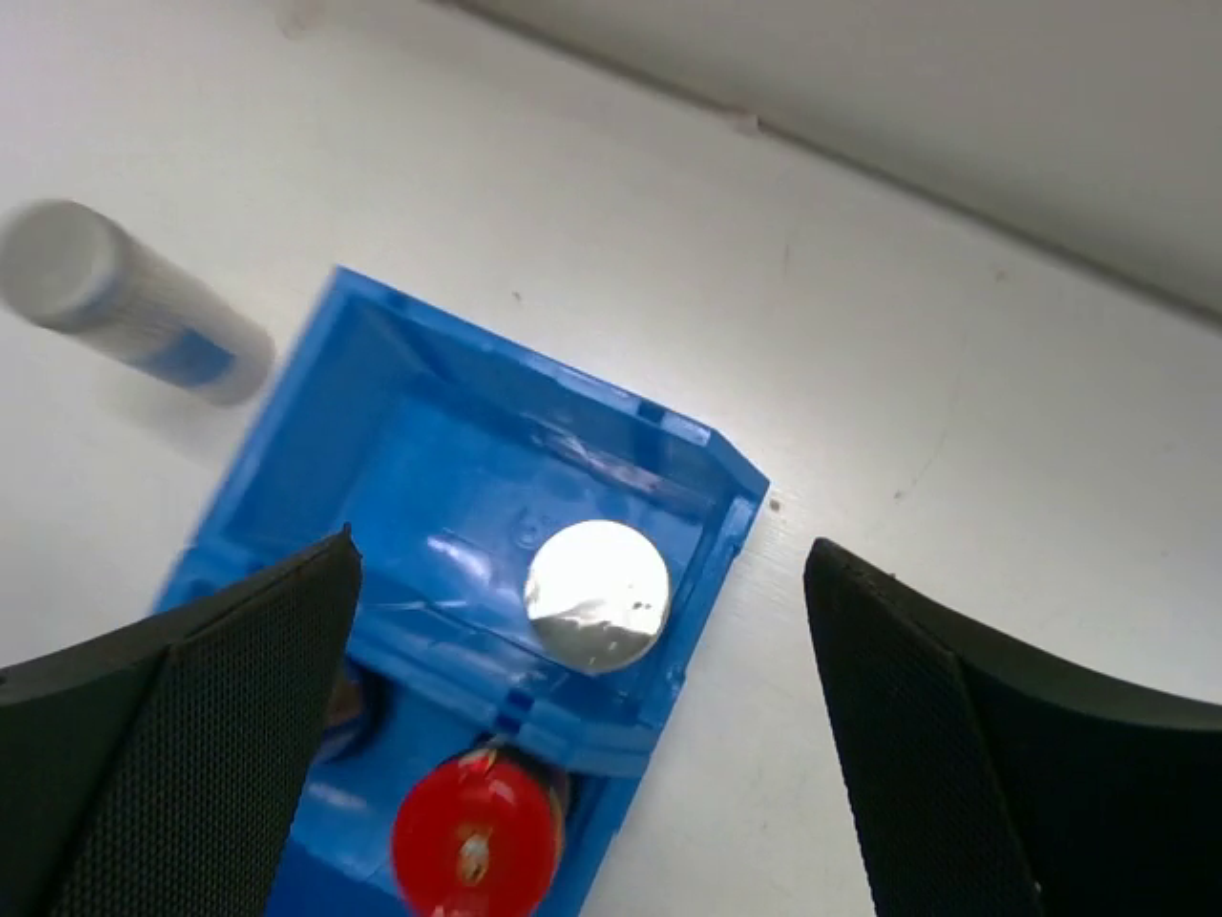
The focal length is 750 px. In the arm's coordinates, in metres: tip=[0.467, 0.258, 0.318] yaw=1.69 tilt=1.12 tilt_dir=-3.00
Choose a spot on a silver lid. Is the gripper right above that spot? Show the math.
Silver lid: pixel (596, 597)
Where the gripper would land: (617, 597)
Error right in the image ~ -0.008 m
Error up in the image ~ 0.000 m
Image right, in the arm's axes = (cos(yaw), sin(yaw)) = (cos(1.69), sin(1.69)) = (-0.119, 0.993)
Image up, in the arm's axes = (-sin(yaw), cos(yaw)) = (-0.993, -0.119)
Move = error right * image right + error up * image up = -0.008 * (-0.119, 0.993) + 0.000 * (-0.993, -0.119) = (0.001, -0.008) m
Target = tip + move = (0.467, 0.258) + (0.001, -0.008) = (0.468, 0.250) m
Distance to move = sqrt(0.001**2 + (-0.008)**2) = 0.008 m
Lined up (within 0.02 m)? 0.008 < 0.02, so yes
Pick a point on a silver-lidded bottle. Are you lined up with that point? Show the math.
Silver-lidded bottle: pixel (79, 276)
Where the gripper would land: (617, 597)
Error right in the image ~ -0.243 m
Error up in the image ~ 0.141 m
Image right, in the arm's axes = (cos(yaw), sin(yaw)) = (cos(1.69), sin(1.69)) = (-0.119, 0.993)
Image up, in the arm's axes = (-sin(yaw), cos(yaw)) = (-0.993, -0.119)
Move = error right * image right + error up * image up = -0.243 * (-0.119, 0.993) + 0.141 * (-0.993, -0.119) = (-0.111, -0.258) m
Target = tip + move = (0.467, 0.258) + (-0.111, -0.258) = (0.356, 0.000) m
Distance to move = sqrt((-0.111)**2 + (-0.258)**2) = 0.281 m
Lined up (within 0.02 m)? 0.281 >= 0.02, so no
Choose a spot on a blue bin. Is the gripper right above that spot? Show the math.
Blue bin: pixel (413, 428)
Where the gripper would land: (617, 597)
Error right in the image ~ -0.135 m
Error up in the image ~ 0.111 m
Image right, in the arm's axes = (cos(yaw), sin(yaw)) = (cos(1.69), sin(1.69)) = (-0.119, 0.993)
Image up, in the arm's axes = (-sin(yaw), cos(yaw)) = (-0.993, -0.119)
Move = error right * image right + error up * image up = -0.135 * (-0.119, 0.993) + 0.111 * (-0.993, -0.119) = (-0.094, -0.147) m
Target = tip + move = (0.467, 0.258) + (-0.094, -0.147) = (0.373, 0.111) m
Distance to move = sqrt((-0.094)**2 + (-0.147)**2) = 0.174 m
Lined up (within 0.02 m)? 0.174 >= 0.02, so no
